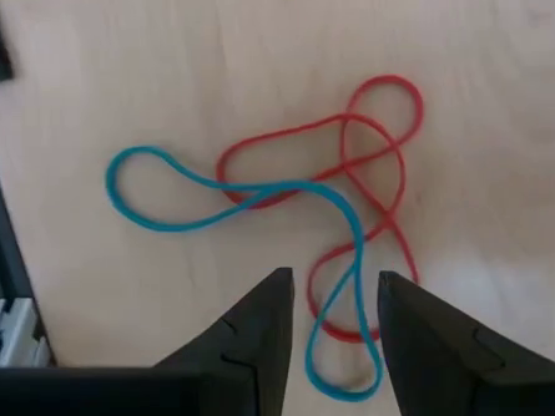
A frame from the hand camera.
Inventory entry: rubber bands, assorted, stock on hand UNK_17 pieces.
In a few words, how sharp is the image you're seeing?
Slightly soft and blurry
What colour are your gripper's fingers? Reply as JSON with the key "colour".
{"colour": "black"}
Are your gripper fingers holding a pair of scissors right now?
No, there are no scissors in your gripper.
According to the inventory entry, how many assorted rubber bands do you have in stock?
The entry lists UNK_17 pieces in stock.
how far away is the point at <455, 404> from the camera in this shot
~6.3 centimeters
Estimate the depth separation of the point at <303, 400> relative to the pale wooden counter at pixel <499, 64>.
~3.9 centimeters
At what distance from the camera does the point at <45, 56> appear?
~13.4 centimeters
The point at <293, 396> vs the point at <429, 110>: is the first one farther from the camera?
yep
